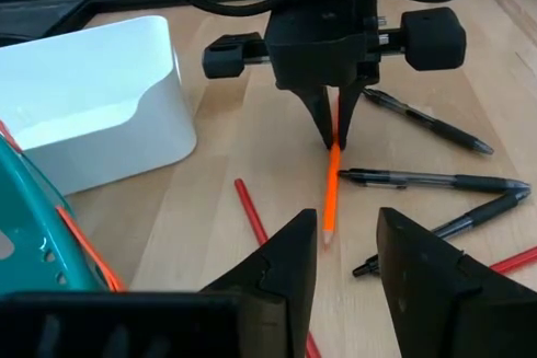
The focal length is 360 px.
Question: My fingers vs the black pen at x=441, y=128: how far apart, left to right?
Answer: right by 0.097m

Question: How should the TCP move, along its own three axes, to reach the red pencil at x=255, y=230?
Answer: left by 0.054m / down by 0.076m / forward by 0.127m

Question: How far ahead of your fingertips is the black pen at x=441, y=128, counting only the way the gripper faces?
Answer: about 0.204m

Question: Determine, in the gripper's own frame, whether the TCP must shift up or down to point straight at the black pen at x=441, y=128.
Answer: down

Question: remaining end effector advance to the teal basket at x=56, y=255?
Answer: about 0.021m

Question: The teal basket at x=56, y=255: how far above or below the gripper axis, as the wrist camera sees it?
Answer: down by 0.025m

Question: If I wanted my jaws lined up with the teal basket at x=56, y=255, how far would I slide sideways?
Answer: left by 0.112m

